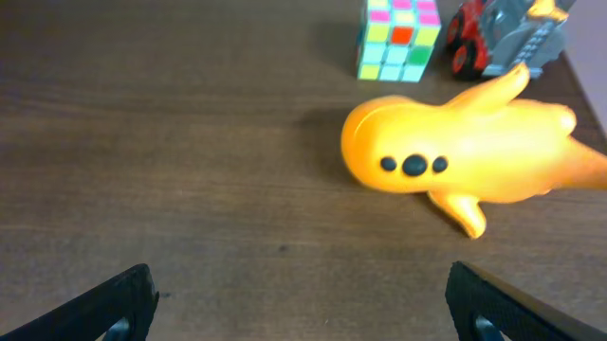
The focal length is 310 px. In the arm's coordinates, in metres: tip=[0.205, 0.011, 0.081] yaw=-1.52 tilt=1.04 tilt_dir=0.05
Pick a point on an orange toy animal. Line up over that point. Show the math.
Orange toy animal: at (466, 151)
Going straight down, the gripper lands at: (300, 321)
Error right in the image ≈ 0.091 m
Error up in the image ≈ 0.080 m
Image right, in the arm's axes = (cos(yaw), sin(yaw)) = (cos(-1.52), sin(-1.52)) = (0.051, -0.999)
Image up, in the arm's axes = (-sin(yaw), cos(yaw)) = (0.999, 0.051)
Move = error right × image right + error up × image up = 0.091 × (0.051, -0.999) + 0.080 × (0.999, 0.051) = (0.085, -0.087) m
New position = tip + move = (0.205, 0.011) + (0.085, -0.087) = (0.290, -0.076) m
Distance to move = √(0.085² + (-0.087)²) = 0.122 m
Already lined up (within 0.02 m)? 0.122 ≥ 0.02, so no
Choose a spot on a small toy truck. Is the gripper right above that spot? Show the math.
Small toy truck: at (508, 38)
Going straight down, the gripper lands at: (300, 321)
Error right in the image ≈ 0.150 m
Error up in the image ≈ 0.183 m
Image right, in the arm's axes = (cos(yaw), sin(yaw)) = (cos(-1.52), sin(-1.52)) = (0.051, -0.999)
Image up, in the arm's axes = (-sin(yaw), cos(yaw)) = (0.999, 0.051)
Move = error right × image right + error up × image up = 0.150 × (0.051, -0.999) + 0.183 × (0.999, 0.051) = (0.190, -0.141) m
New position = tip + move = (0.205, 0.011) + (0.190, -0.141) = (0.395, -0.130) m
Distance to move = √(0.190² + (-0.141)²) = 0.237 m
Lined up (within 0.02 m)? 0.237 ≥ 0.02, so no
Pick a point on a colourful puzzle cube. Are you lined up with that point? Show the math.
Colourful puzzle cube: at (398, 38)
Going straight down, the gripper lands at: (300, 321)
Error right in the image ≈ 0.074 m
Error up in the image ≈ 0.198 m
Image right, in the arm's axes = (cos(yaw), sin(yaw)) = (cos(-1.52), sin(-1.52)) = (0.051, -0.999)
Image up, in the arm's axes = (-sin(yaw), cos(yaw)) = (0.999, 0.051)
Move = error right × image right + error up × image up = 0.074 × (0.051, -0.999) + 0.198 × (0.999, 0.051) = (0.202, -0.064) m
New position = tip + move = (0.205, 0.011) + (0.202, -0.064) = (0.407, -0.053) m
Distance to move = √(0.202² + (-0.064)²) = 0.212 m
Lined up (within 0.02 m)? 0.212 ≥ 0.02, so no
